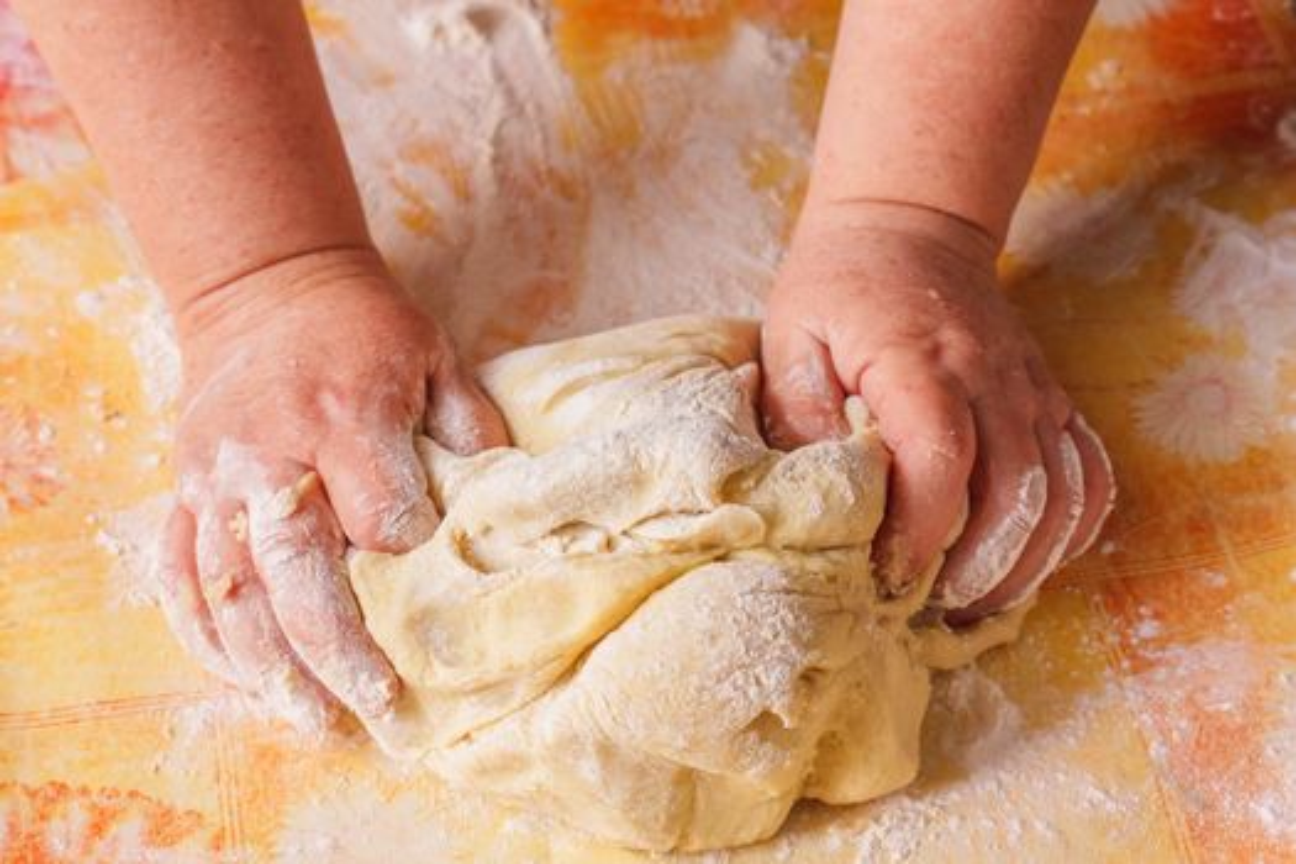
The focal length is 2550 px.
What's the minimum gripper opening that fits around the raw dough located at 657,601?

Roughly 18.0 cm.

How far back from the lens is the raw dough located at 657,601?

77.3 cm, roughly.

